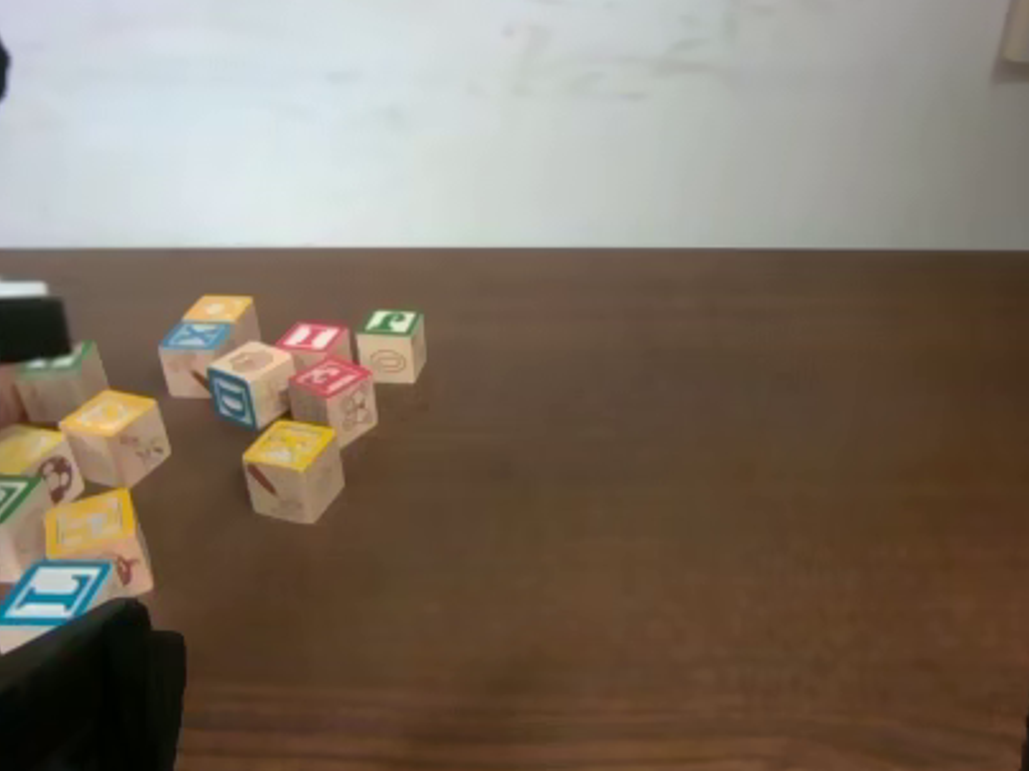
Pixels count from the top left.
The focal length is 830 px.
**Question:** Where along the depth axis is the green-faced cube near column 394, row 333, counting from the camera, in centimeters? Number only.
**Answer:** 44.5

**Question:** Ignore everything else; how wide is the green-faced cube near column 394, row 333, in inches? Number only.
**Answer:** 1.4

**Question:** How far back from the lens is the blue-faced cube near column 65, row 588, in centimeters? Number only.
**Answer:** 28.5

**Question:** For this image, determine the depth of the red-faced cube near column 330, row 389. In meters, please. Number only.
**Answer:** 0.395

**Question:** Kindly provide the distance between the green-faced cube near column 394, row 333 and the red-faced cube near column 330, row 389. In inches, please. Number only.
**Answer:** 2.4

